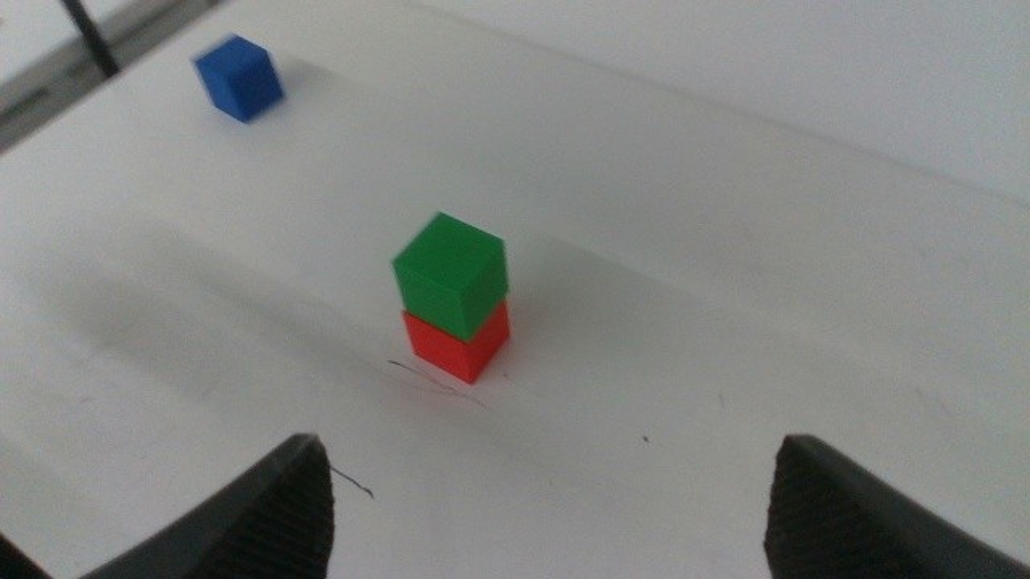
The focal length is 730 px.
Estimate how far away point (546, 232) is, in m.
0.579
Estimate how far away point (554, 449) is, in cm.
46.8
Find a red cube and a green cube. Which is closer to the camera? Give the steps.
Red cube: pixel (461, 348), depth ≈ 45.5 cm
Green cube: pixel (453, 274), depth ≈ 40.4 cm
Depths: 40.4 < 45.5
Closer: green cube
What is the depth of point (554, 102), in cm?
67.5
